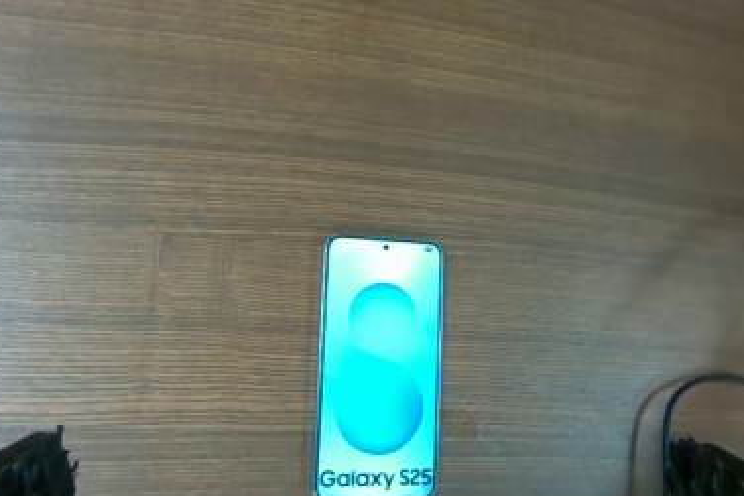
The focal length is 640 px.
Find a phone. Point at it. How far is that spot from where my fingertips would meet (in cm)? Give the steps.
Where the fingertips would meet: at (375, 471), depth ~ 9.5 cm
Phone: at (376, 434), depth ~ 35.5 cm
Ahead = object depth - fingertip depth = 35.5 - 9.5 = 26.0 cm
Right of the fingertips ~ -0.2 cm
Down from the fingertips ~ 7.1 cm
Straight-line distance = sqrt(ahead**2 + right**2 + down**2) = sqrt(26.0**2 + (-0.2)**2 + 7.1**2) = 27.0 cm
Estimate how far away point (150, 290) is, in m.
0.338
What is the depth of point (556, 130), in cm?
42.2
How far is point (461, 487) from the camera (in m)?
0.373
